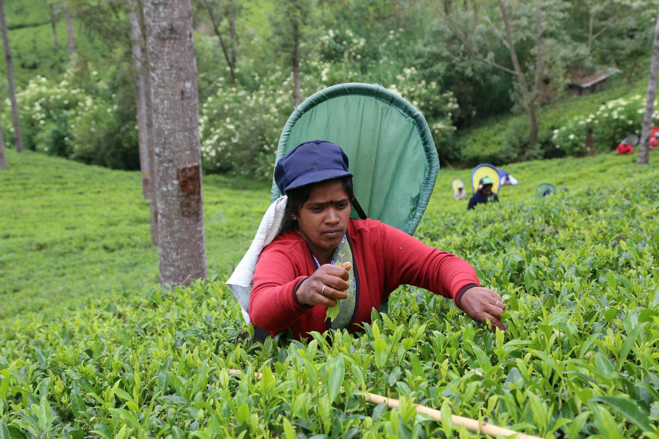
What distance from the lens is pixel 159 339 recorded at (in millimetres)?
2602

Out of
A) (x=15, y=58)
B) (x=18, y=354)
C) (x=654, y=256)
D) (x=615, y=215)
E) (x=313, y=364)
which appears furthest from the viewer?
(x=15, y=58)

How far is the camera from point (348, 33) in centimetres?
2255

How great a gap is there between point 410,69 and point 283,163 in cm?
2031

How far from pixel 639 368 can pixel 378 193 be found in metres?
1.74

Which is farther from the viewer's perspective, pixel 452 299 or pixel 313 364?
pixel 452 299

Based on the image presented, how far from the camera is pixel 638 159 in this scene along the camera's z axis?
1469 centimetres

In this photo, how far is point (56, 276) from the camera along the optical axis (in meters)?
9.35

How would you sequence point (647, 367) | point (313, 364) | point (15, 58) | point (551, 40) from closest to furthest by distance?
point (647, 367) → point (313, 364) → point (551, 40) → point (15, 58)

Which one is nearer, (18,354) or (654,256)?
(654,256)

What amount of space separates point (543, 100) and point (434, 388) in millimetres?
21682

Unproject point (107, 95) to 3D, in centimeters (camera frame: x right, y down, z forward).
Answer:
(-1075, -600, 2506)

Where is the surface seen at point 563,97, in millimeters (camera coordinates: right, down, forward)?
(10034, -5219, 22234)

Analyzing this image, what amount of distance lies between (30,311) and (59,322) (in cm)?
343

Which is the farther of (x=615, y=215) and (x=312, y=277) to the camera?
(x=615, y=215)

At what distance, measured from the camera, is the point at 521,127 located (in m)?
20.7

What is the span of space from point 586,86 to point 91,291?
22531mm

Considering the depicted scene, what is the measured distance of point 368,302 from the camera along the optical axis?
240 cm

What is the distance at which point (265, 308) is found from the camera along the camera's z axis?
202cm

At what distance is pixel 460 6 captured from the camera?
2503cm

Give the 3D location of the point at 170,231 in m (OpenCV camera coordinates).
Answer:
(-1.51, 0.12, 4.92)

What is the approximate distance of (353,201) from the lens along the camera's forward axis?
2.65 meters

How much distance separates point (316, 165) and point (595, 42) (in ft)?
84.4
